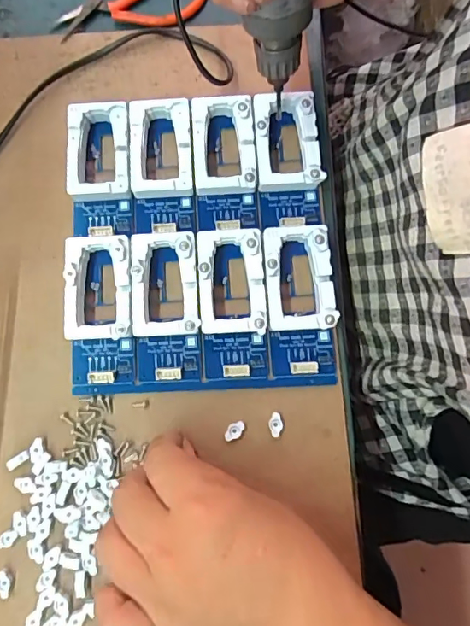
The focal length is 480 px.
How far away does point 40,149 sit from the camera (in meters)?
0.301

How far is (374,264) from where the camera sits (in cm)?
31.8

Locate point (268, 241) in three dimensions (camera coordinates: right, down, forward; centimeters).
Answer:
(1.9, -5.1, 29.3)

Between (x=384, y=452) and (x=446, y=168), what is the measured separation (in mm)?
237

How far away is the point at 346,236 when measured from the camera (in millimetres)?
340

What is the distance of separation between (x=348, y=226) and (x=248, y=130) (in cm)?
10.1

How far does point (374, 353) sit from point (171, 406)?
0.141 m

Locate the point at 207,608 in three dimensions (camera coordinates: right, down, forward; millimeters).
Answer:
(-14, 120, 228)

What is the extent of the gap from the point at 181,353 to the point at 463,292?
0.161 metres

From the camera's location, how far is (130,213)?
303 millimetres

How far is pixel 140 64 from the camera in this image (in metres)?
0.307

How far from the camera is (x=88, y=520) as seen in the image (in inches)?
11.65

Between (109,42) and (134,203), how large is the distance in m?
0.121

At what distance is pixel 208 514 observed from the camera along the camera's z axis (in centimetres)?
22.9

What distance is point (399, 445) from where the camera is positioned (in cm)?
38.1

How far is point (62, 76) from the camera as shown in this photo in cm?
30.1

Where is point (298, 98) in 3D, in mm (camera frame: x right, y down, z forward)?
(40, -146, 294)

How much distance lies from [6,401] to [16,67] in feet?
0.754
